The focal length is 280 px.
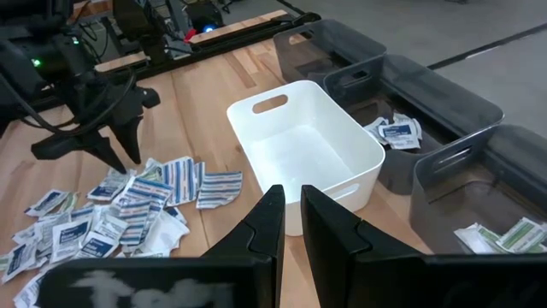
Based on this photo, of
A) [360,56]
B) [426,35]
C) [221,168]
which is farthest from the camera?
[426,35]

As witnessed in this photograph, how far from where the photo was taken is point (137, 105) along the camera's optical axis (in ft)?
1.27

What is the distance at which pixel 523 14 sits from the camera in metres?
2.45

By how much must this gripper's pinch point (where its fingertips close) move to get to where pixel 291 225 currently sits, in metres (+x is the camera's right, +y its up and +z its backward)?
(0.011, -0.060, -0.194)

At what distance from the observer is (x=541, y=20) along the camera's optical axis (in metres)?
2.32

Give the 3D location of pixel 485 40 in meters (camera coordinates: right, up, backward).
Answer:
(1.757, 0.921, -2.244)

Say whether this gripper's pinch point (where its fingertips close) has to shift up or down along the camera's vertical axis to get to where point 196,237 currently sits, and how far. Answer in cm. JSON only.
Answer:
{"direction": "down", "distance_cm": 8.6}

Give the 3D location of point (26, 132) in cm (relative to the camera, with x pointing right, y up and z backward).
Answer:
(-52.7, 4.5, -58.7)

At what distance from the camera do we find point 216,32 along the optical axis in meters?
0.81

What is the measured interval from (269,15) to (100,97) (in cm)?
62.3

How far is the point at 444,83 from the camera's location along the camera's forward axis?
0.37 m

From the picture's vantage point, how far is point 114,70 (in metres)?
0.71

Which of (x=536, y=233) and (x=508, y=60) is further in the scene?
(x=508, y=60)

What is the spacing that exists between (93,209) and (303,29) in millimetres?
501

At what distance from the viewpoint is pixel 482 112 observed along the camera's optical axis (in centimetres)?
33.1

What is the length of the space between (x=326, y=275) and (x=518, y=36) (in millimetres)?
3073

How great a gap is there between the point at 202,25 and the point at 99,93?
206.8cm

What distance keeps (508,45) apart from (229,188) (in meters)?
2.75

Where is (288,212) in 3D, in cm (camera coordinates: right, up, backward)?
(1.7, -6.0, -27.9)

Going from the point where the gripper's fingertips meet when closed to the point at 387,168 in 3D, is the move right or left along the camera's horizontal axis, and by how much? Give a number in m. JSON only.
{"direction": "right", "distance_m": 0.129}

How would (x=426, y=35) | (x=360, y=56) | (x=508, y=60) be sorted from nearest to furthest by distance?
(x=360, y=56) < (x=508, y=60) < (x=426, y=35)

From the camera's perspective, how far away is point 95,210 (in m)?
0.39

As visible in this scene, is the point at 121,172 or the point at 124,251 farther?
the point at 121,172

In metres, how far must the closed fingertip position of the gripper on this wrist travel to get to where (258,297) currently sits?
0.07

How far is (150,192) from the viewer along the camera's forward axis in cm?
39.6

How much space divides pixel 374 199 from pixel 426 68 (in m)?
0.20

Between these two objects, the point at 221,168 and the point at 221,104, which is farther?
the point at 221,104
